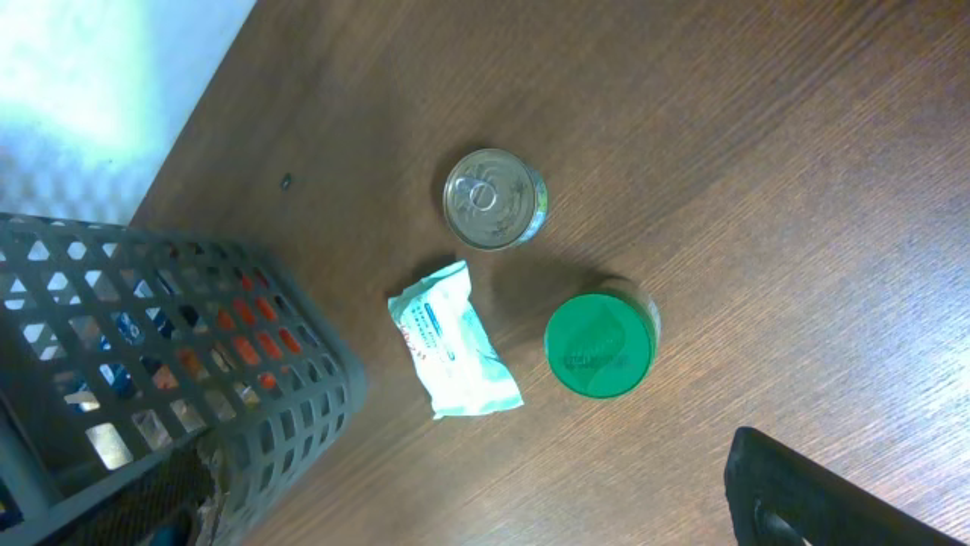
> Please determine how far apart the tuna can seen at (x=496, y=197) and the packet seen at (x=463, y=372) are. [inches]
5.4 inches
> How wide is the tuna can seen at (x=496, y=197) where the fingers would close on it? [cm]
7.8 centimeters
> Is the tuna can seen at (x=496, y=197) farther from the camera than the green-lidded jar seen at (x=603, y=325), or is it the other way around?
the tuna can
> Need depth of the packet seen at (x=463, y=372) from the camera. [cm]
38.3 centimeters
